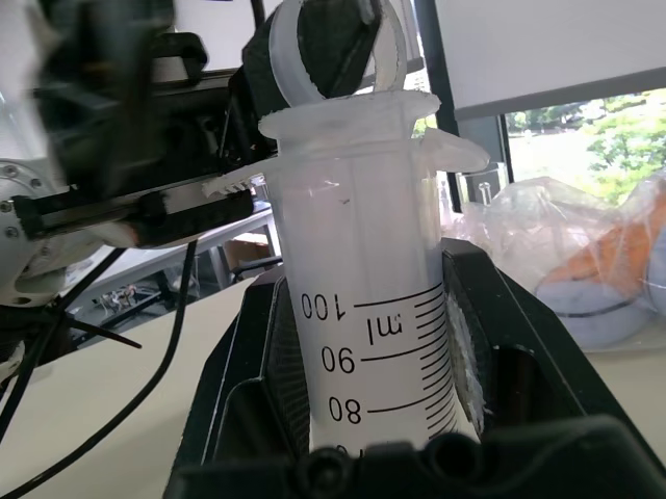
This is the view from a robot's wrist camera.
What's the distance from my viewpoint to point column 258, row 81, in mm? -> 95 mm
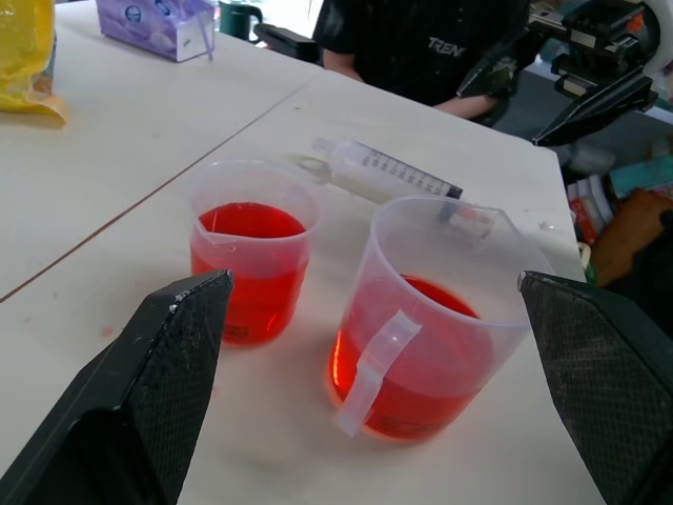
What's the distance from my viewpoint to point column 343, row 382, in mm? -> 227 mm
